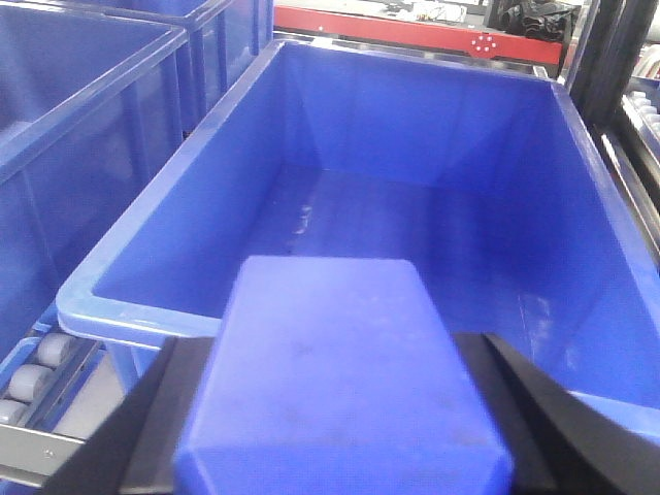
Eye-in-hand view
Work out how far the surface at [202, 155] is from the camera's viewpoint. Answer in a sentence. The depth at the surface at [202, 155] is 16.4 inches.
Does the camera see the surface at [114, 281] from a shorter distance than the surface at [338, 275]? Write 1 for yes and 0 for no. 0
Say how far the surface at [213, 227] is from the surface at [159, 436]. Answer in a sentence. From the surface at [213, 227] to the surface at [159, 436] it is 15.6 inches.
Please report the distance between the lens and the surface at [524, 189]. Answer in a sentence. Along the camera's viewing axis, the surface at [524, 189] is 23.9 inches out.
